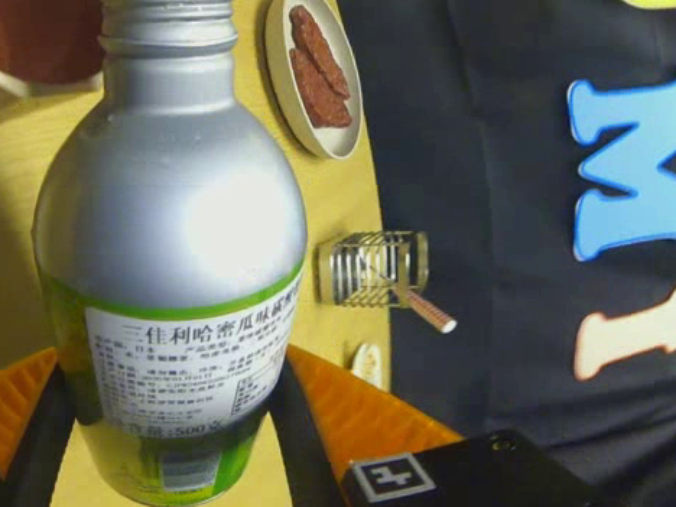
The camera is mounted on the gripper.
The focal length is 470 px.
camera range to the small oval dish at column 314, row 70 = 46.8 centimetres
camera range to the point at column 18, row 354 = 19.5 centimetres
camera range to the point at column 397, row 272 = 47.4 centimetres
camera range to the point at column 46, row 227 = 8.0 centimetres
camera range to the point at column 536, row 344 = 82.7 centimetres
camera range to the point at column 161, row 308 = 8.3 centimetres
